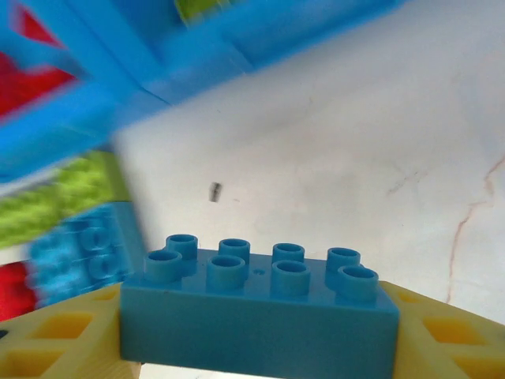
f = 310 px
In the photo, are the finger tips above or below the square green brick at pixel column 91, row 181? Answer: below
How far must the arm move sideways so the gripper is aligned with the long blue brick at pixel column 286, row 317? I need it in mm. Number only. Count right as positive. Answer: 6
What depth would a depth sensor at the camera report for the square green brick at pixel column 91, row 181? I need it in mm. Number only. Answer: 173
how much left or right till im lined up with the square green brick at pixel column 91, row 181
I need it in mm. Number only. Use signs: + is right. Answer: -92
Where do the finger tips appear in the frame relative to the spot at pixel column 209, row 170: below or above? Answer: below
